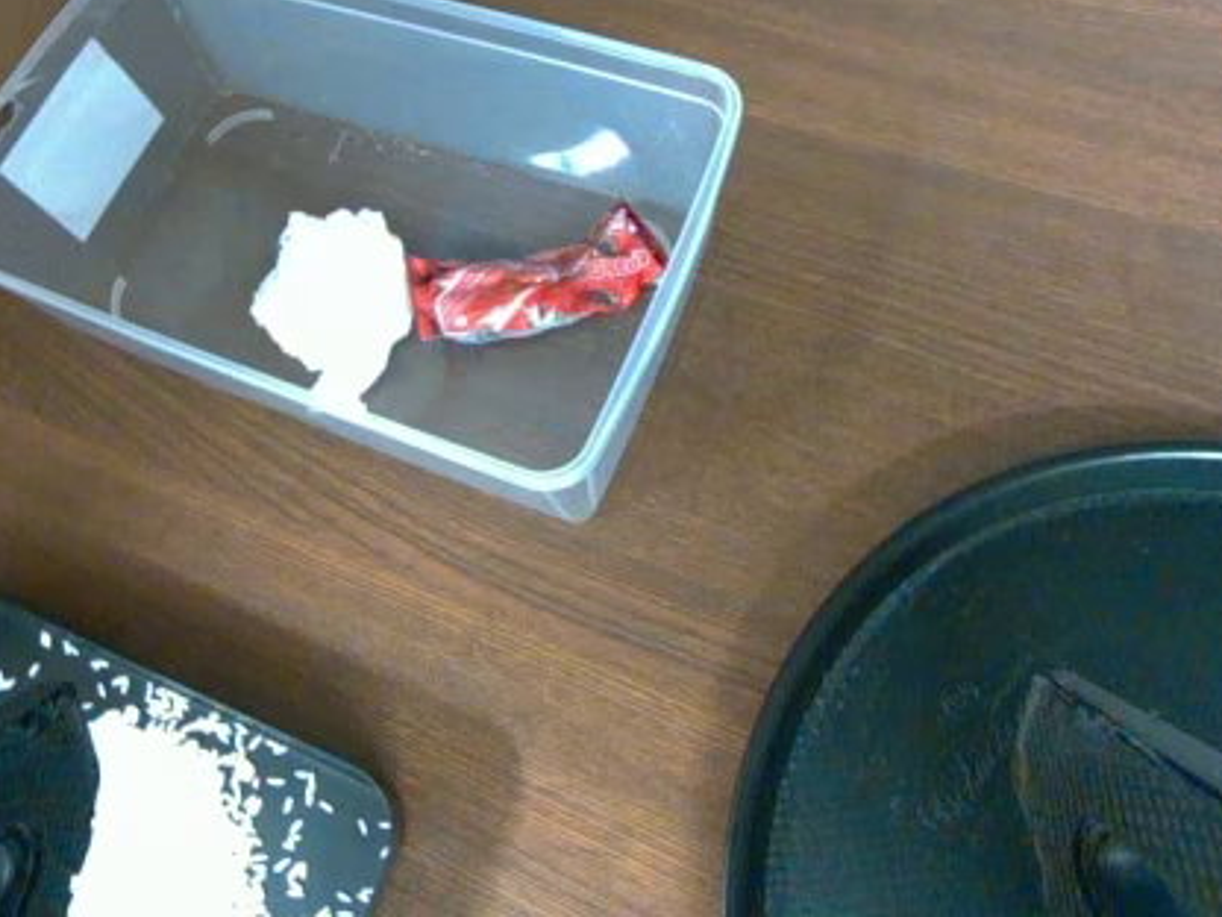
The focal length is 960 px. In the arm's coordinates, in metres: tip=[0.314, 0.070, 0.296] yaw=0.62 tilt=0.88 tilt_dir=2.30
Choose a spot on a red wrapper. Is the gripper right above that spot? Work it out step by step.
Red wrapper: pixel (506, 298)
Where the gripper would land: (664, 790)
Error right in the picture: about -0.063 m
Error up in the picture: about 0.205 m
Picture right, in the arm's axes = (cos(yaw), sin(yaw)) = (cos(0.62), sin(0.62)) = (0.814, 0.581)
Picture up, in the arm's axes = (-sin(yaw), cos(yaw)) = (-0.581, 0.814)
Move = error right * picture right + error up * picture up = -0.063 * (0.814, 0.581) + 0.205 * (-0.581, 0.814) = (-0.170, 0.130) m
Target = tip + move = (0.314, 0.070) + (-0.170, 0.130) = (0.144, 0.200) m
Length of the move = sqrt((-0.170)^2 + 0.130^2) = 0.214 m
Lined up (within 0.02 m)? 0.214 >= 0.02, so no
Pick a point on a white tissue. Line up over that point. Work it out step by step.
White tissue: pixel (330, 310)
Where the gripper would land: (664, 790)
Error right in the picture: about -0.147 m
Error up in the picture: about 0.206 m
Picture right, in the arm's axes = (cos(yaw), sin(yaw)) = (cos(0.62), sin(0.62)) = (0.814, 0.581)
Picture up, in the arm's axes = (-sin(yaw), cos(yaw)) = (-0.581, 0.814)
Move = error right * picture right + error up * picture up = -0.147 * (0.814, 0.581) + 0.206 * (-0.581, 0.814) = (-0.239, 0.082) m
Target = tip + move = (0.314, 0.070) + (-0.239, 0.082) = (0.075, 0.152) m
Length of the move = sqrt((-0.239)^2 + 0.082^2) = 0.253 m
Lined up already (within 0.02 m)? 0.253 >= 0.02, so no
